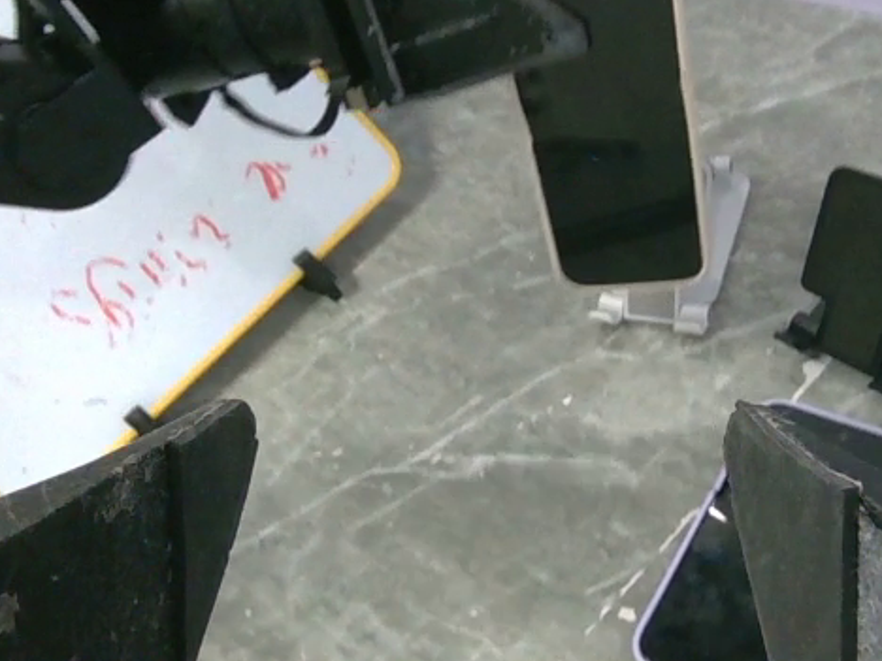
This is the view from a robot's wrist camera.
Input: As a diptych made by cutting this image in two, which panel omits the cream phone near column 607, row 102, left or right?
A) right
B) left
Output: B
Input: In a 180-degree rotated copy of this photo, is the gripper to the right of the cream phone?
A) no
B) yes
Output: B
Input: In a vertically flipped version of this photo, is the white stand near column 613, row 313 on the right or left?
A) right
B) left
Output: A
